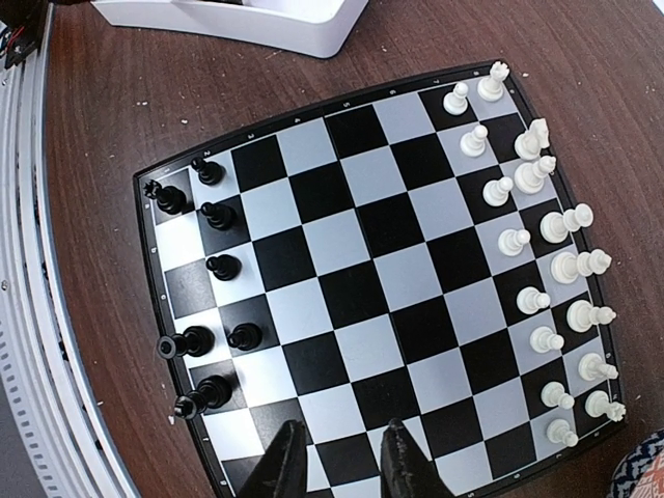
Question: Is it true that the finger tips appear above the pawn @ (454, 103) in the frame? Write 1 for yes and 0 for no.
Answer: 0.

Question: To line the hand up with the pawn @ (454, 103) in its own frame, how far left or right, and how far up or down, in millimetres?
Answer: Right 72 millimetres, then up 89 millimetres.

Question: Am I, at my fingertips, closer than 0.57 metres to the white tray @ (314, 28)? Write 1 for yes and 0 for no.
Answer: 1

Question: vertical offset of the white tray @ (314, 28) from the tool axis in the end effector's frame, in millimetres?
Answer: Up 138 millimetres.

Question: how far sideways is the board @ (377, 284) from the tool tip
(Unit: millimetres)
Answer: Right 20 millimetres.

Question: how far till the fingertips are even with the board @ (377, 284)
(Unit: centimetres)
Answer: 11 centimetres.

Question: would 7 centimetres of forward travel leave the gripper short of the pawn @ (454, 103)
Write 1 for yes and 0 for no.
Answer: 1

